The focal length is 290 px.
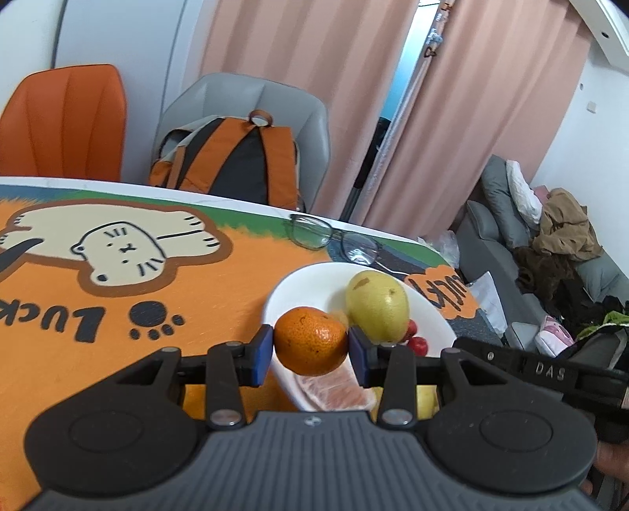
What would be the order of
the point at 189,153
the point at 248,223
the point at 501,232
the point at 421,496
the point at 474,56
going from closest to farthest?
1. the point at 421,496
2. the point at 248,223
3. the point at 189,153
4. the point at 474,56
5. the point at 501,232

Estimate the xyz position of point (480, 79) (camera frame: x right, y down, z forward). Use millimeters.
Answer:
(998, -1073, 1255)

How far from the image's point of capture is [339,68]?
1.20m

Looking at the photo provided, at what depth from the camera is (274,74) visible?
1.17 meters

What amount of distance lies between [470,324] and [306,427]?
40.0cm

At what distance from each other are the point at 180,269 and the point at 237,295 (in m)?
0.07

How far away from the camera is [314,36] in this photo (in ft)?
3.52

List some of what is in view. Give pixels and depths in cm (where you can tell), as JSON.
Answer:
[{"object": "white plate", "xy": [302, 286], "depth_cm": 28.4}, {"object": "tangerine", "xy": [310, 342], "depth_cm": 13.2}, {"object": "cat-print mat", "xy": [197, 315], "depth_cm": 25.6}, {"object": "orange chair", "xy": [67, 121]}, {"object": "orange backpack", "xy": [232, 161], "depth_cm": 61.3}]

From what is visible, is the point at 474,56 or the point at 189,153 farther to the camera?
the point at 474,56

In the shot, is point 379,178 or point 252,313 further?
point 379,178

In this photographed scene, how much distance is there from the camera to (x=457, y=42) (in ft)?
3.57

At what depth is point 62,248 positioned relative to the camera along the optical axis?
0.806ft

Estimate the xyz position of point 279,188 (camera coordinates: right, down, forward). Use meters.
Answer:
(-0.071, -0.164, 0.633)

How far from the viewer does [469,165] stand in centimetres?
166.3

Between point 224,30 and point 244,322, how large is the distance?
4.503ft

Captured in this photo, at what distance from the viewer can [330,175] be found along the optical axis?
156.1 cm

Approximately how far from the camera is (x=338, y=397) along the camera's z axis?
188 millimetres

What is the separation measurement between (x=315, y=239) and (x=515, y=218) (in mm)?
1864
